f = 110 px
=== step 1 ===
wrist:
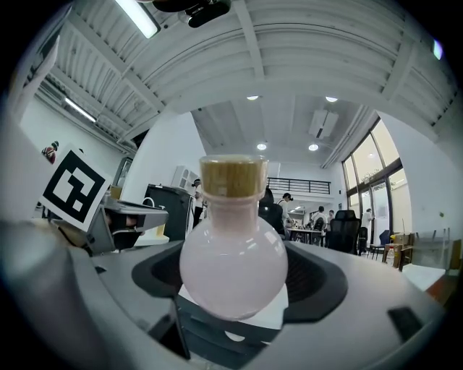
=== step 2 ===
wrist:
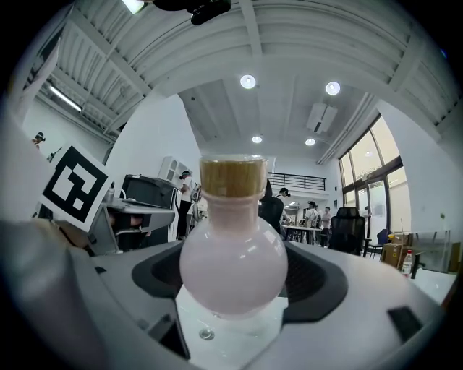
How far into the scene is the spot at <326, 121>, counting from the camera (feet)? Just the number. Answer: 11.3
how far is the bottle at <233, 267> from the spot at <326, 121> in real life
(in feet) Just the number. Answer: 19.9
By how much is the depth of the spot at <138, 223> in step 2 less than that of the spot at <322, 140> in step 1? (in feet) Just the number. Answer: 15.1
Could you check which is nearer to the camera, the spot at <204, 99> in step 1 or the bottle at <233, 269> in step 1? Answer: bottle at <233, 269> in step 1
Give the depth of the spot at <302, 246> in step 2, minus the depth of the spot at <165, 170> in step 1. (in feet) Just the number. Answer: -7.7
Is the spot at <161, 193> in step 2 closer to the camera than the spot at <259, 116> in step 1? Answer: Yes.
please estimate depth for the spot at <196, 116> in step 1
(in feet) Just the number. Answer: 17.5
